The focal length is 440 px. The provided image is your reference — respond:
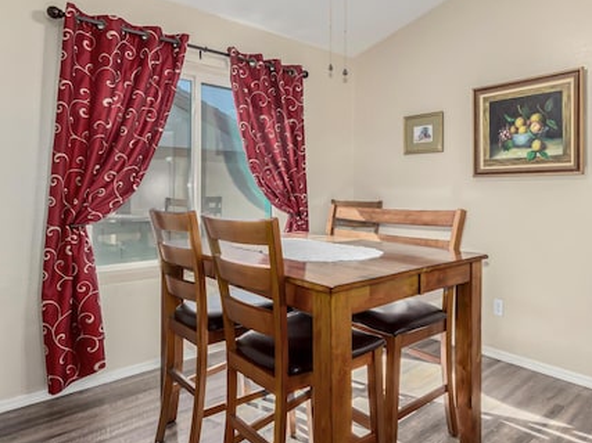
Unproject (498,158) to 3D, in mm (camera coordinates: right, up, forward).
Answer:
(1366, 424, 2792)

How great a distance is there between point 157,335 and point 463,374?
1998 mm

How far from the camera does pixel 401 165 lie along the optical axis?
11.5ft

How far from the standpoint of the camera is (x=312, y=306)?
1.37 metres

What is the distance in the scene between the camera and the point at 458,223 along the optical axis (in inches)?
74.2

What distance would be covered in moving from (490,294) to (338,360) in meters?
2.02

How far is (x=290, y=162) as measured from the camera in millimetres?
3432

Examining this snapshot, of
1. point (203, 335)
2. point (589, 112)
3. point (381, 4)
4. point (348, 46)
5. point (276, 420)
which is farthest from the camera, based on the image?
point (348, 46)

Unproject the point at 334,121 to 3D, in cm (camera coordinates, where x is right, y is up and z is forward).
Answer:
(35, 89, 381)

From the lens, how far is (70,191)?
2536mm

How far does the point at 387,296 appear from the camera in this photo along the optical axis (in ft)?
4.85

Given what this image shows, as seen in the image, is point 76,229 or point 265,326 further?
point 76,229

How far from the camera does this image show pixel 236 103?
316 centimetres

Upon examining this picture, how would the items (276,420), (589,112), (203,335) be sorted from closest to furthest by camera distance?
(276,420), (203,335), (589,112)

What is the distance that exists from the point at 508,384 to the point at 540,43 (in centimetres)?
212

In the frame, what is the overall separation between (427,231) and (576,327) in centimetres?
118

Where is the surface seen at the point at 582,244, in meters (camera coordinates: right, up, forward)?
(1.71, -0.14, 2.43)

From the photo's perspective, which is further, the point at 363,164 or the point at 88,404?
the point at 363,164

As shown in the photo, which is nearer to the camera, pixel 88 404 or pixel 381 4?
pixel 88 404

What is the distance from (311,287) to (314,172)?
244 cm

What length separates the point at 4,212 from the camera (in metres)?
2.48

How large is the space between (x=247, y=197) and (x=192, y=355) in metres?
1.19

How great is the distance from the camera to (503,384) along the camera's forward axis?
8.39ft
